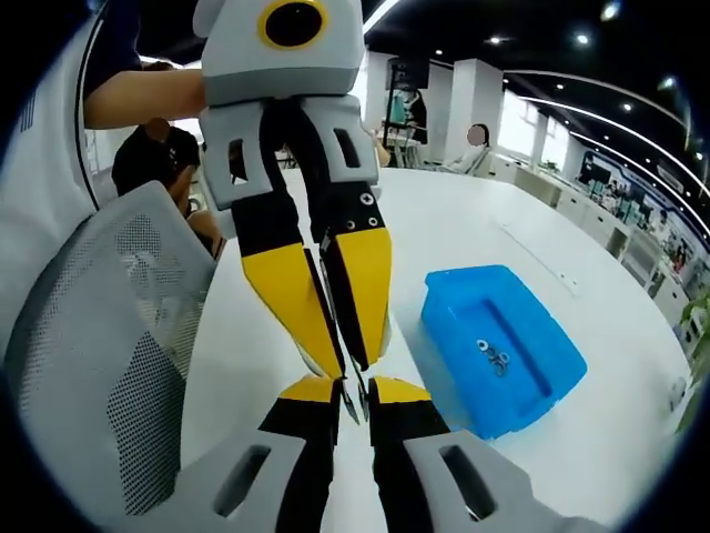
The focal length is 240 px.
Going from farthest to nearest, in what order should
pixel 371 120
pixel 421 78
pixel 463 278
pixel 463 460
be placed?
pixel 371 120
pixel 421 78
pixel 463 278
pixel 463 460

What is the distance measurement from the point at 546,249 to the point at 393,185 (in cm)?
44.7

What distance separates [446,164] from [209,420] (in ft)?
7.755

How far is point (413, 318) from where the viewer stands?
24.9 centimetres

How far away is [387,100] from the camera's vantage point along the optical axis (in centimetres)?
159.5

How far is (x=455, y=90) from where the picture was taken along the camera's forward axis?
10.066 feet

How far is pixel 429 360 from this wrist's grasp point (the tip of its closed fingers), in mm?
106

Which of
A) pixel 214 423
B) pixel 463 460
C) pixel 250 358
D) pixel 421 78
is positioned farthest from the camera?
pixel 421 78

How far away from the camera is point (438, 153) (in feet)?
13.335

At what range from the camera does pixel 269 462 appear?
0.137ft

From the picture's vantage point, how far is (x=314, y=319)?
0.244ft

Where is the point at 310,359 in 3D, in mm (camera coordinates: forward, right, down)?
(76, -16, 30)

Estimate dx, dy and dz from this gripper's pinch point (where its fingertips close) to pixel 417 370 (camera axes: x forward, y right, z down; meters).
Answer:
(0.071, 0.051, 0.028)

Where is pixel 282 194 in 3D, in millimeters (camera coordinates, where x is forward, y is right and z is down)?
(78, -27, -28)

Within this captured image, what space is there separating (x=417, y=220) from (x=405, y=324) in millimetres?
274

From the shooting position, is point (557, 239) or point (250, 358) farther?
point (557, 239)

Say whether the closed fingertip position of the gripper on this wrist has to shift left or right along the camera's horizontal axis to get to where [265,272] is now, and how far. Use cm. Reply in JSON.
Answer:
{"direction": "left", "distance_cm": 3.3}

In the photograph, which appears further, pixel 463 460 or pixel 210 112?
pixel 210 112

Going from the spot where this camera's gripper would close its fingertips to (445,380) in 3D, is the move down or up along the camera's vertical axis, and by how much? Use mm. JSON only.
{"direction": "down", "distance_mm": 37}

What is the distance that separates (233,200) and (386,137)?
2.081 m

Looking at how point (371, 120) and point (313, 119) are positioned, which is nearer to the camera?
point (313, 119)

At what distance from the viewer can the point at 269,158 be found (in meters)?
0.085

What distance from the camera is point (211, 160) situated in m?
0.073

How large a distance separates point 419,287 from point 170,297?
0.335m

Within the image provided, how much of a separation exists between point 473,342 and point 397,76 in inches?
84.61

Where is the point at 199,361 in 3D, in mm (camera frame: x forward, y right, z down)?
(178, -153, 87)

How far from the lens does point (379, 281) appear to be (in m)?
0.082
